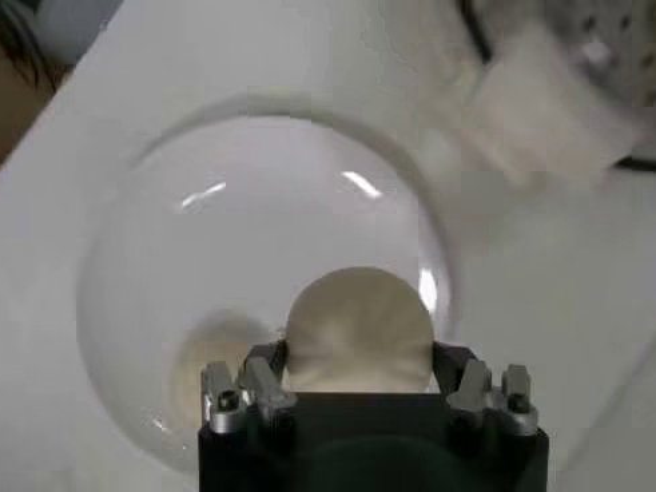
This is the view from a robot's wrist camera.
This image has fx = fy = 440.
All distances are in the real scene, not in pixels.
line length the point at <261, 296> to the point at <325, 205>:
0.100 m
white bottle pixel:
not in view
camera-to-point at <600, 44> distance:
0.262 m
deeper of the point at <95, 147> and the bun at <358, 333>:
the point at <95, 147>
